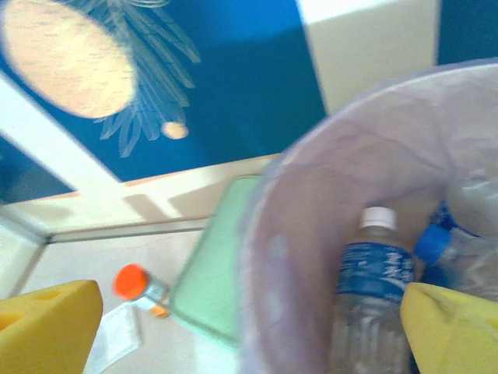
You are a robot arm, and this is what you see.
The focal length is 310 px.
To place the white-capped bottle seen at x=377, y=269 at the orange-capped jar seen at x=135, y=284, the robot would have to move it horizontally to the left in the image.
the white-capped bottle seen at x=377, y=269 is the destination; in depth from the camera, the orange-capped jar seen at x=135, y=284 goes closer
